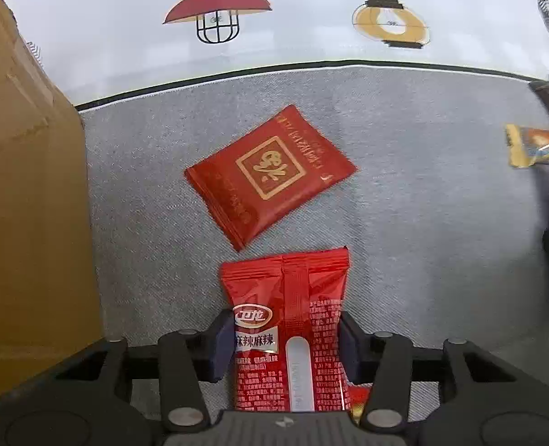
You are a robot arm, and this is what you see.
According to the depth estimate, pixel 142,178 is 19.2 centimeters from the camera.
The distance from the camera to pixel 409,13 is 22.5 centimeters.
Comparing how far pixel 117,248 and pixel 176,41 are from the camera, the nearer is pixel 117,248.
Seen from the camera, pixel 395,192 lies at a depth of 18.8 centimeters.
